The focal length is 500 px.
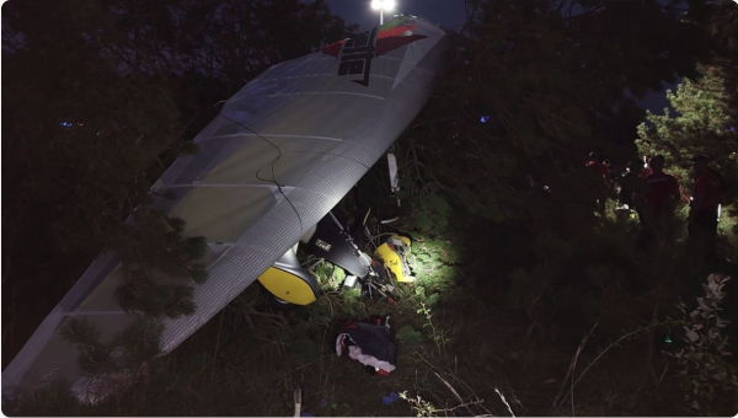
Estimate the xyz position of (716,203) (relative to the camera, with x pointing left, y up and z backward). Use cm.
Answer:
(-381, 6, -543)

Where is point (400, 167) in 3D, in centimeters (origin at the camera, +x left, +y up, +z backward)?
(-34, 45, -536)

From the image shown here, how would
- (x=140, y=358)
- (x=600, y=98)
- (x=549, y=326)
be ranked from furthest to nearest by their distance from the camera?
1. (x=600, y=98)
2. (x=549, y=326)
3. (x=140, y=358)

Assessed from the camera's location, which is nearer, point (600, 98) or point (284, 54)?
point (600, 98)

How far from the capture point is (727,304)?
11.5ft

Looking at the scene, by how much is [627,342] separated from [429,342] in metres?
1.54

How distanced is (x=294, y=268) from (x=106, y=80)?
7.22ft

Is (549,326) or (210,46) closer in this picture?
(549,326)

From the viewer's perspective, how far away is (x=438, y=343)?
4.16 m

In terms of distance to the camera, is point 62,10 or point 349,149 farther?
point 349,149

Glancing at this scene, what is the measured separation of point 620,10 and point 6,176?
198 inches

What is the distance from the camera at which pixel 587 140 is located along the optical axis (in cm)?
479

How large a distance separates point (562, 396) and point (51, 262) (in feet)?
13.5

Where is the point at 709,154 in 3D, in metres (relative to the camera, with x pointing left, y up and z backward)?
(-5.52, 0.89, -8.05)

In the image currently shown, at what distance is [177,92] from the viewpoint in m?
5.05

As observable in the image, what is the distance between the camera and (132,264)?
2877 mm

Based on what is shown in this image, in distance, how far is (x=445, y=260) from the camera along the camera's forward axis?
5.39 meters

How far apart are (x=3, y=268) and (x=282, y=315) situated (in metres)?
2.18

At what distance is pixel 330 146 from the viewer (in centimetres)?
416

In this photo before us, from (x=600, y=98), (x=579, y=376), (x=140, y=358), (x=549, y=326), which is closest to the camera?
(x=140, y=358)

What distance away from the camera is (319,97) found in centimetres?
468

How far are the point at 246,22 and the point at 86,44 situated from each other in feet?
12.7

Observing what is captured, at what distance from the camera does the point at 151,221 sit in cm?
286
